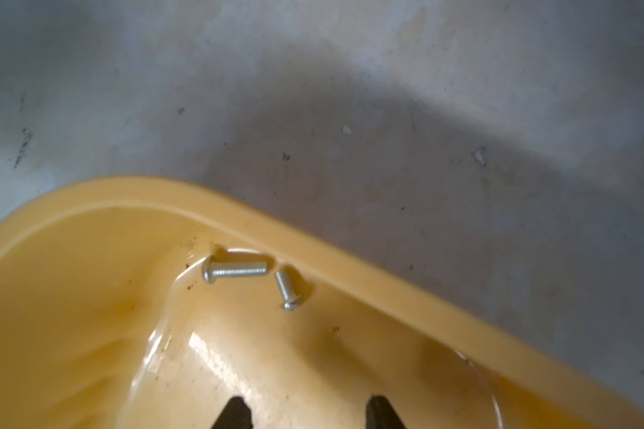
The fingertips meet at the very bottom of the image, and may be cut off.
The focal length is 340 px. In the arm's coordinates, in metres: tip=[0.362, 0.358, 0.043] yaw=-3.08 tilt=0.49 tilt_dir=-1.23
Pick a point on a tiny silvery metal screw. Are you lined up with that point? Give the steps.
Tiny silvery metal screw: at (258, 267)
Spot straight below the gripper: (312, 378)
Error right in the image ≈ -0.020 m
Error up in the image ≈ 0.037 m
Image right, in the arm's axes = (cos(yaw), sin(yaw)) = (cos(-3.08), sin(-3.08)) = (-0.998, -0.062)
Image up, in the arm's axes = (-sin(yaw), cos(yaw)) = (0.062, -0.998)
Move = error right × image right + error up × image up = -0.020 × (-0.998, -0.062) + 0.037 × (0.062, -0.998) = (0.022, -0.036) m
Goal = tip + move = (0.362, 0.358) + (0.022, -0.036) = (0.384, 0.322) m
Length of the move = √(0.022² + (-0.036)²) = 0.042 m
Lined up (within 0.02 m)? 0.042 ≥ 0.02, so no
